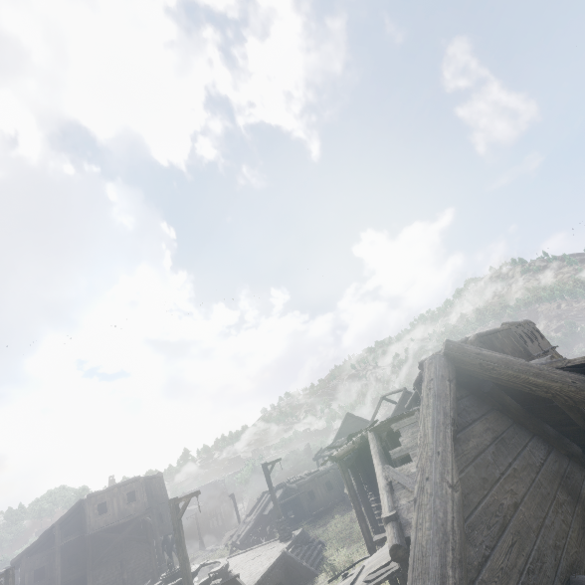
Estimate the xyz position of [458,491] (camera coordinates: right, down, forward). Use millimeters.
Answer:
(1663, 2022, 3163)

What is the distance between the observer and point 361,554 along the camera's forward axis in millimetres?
17274

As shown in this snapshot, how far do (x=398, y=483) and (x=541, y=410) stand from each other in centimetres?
787

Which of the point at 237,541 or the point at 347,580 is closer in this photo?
the point at 347,580

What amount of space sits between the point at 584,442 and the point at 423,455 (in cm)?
555

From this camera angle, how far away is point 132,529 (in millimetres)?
29675

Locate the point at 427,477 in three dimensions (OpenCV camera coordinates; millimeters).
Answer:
(1410, 1951, 3299)

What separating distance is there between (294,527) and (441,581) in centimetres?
3337

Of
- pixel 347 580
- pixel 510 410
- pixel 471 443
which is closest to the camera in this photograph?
pixel 471 443

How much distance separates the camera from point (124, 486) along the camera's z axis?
2969 centimetres

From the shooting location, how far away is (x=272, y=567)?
16.5 m

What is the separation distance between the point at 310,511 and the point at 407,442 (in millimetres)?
22669

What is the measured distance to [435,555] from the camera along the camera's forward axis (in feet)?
8.71

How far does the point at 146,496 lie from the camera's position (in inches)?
1181

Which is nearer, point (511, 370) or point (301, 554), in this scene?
point (511, 370)

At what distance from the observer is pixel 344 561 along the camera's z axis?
55.3 ft

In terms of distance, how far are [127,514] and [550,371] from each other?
3600 cm

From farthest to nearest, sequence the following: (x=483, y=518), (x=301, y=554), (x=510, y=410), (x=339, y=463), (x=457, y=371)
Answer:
(x=301, y=554) > (x=339, y=463) > (x=510, y=410) > (x=457, y=371) > (x=483, y=518)

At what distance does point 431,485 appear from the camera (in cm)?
320

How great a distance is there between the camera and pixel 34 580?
2704 centimetres

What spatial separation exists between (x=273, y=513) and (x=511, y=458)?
3394 cm

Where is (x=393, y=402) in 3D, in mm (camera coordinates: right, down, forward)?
(14164, 15696, 44415)

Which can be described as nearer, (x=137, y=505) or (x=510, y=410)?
(x=510, y=410)
